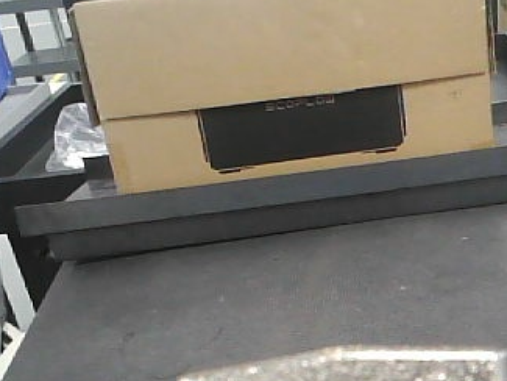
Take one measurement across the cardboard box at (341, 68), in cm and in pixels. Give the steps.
Real size: about 45.9 cm
Opposite edges: (96, 99), (489, 50)
Size in pixels = sqrt((489 - 96)^2 + (99 - 50)^2) = 396 px
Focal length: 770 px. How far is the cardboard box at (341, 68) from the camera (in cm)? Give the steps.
Distance from the camera = focal length * real size / size in pixels = 770 * 45.9 / 396 = 89.2 cm
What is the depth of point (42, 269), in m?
1.398
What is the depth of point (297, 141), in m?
0.934
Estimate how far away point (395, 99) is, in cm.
92.5
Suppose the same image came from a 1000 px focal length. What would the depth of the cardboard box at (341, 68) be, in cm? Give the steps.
Distance from the camera = focal length * real size / size in pixels = 1000 * 45.9 / 396 = 115.9 cm
